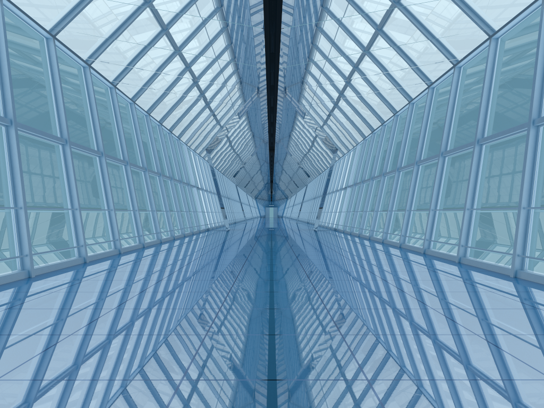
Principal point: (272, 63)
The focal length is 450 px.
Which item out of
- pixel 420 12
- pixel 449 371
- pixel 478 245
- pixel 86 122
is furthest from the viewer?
pixel 86 122

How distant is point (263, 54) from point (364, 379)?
5.96 metres

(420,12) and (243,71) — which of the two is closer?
(420,12)

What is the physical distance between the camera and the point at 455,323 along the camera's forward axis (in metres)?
3.71

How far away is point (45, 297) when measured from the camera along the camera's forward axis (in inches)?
190

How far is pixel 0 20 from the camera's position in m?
7.62

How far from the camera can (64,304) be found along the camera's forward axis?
447 cm

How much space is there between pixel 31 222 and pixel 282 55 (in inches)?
1135

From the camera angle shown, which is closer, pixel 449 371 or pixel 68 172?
pixel 449 371

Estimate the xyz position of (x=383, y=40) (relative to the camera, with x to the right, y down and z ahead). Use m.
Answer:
(2.10, -0.44, 8.43)

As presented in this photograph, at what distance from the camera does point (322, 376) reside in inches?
98.4

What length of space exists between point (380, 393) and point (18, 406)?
174cm

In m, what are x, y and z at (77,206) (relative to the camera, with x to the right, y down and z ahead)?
(-3.72, 2.72, 8.58)

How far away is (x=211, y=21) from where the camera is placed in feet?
23.1

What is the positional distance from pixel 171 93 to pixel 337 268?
280 inches

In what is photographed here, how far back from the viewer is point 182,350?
2.97 metres

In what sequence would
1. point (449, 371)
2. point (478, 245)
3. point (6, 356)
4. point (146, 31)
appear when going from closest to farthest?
point (449, 371) < point (6, 356) < point (146, 31) < point (478, 245)

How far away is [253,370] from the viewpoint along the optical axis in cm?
259

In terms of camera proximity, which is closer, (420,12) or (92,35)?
(420,12)

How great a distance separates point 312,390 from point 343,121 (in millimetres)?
14448

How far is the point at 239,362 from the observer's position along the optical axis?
2730 mm

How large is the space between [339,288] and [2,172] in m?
34.9

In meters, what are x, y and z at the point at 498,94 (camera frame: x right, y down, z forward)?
(17.87, 2.45, 35.56)
